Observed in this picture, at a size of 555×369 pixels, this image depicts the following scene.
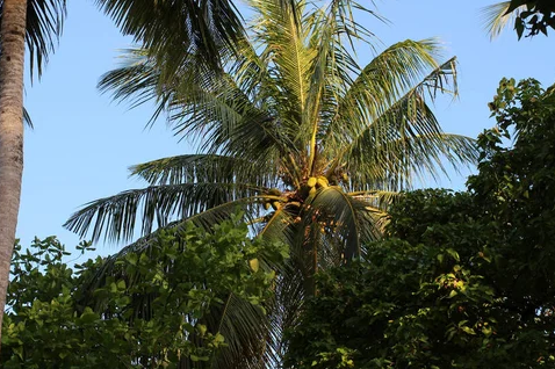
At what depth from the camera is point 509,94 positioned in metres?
10.8

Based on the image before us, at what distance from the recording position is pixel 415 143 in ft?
52.7

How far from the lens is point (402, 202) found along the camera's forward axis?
11.8 m

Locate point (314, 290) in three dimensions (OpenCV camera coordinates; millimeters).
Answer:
(486, 1413, 14471)

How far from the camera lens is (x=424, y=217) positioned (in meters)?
11.5

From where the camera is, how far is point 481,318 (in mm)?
10160

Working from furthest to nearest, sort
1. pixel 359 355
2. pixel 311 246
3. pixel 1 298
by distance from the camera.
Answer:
1. pixel 311 246
2. pixel 359 355
3. pixel 1 298

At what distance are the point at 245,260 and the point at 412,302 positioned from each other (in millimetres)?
2419

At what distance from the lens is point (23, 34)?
8.61m

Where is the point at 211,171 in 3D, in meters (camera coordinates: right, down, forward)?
(-0.98, -0.20, 16.25)

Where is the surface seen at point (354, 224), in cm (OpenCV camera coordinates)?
(98, 51, 1380)

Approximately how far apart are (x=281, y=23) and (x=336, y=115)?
174cm

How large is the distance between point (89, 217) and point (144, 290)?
24.9 feet

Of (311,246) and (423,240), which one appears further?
(311,246)

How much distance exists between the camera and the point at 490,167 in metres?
10.5

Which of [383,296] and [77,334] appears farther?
[383,296]

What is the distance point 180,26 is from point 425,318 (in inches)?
138

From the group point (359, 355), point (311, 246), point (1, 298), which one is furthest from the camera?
point (311, 246)

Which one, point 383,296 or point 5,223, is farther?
point 383,296

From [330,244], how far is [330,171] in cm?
162

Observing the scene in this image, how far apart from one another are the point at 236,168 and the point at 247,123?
70cm

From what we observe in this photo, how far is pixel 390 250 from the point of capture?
10764 mm

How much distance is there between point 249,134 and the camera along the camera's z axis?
1585 cm
